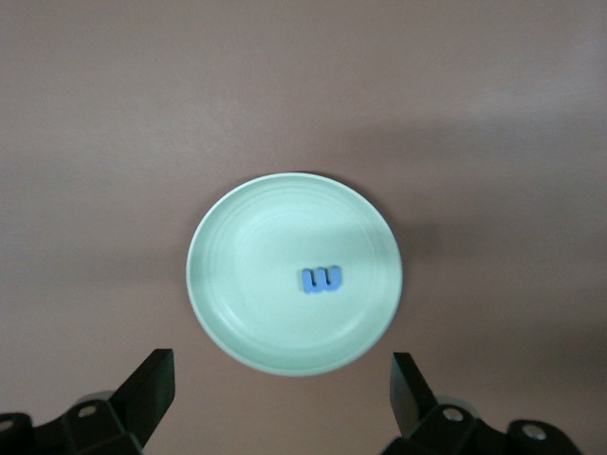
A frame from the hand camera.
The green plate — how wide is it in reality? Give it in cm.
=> 20.0 centimetres
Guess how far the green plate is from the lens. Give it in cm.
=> 36.0 centimetres
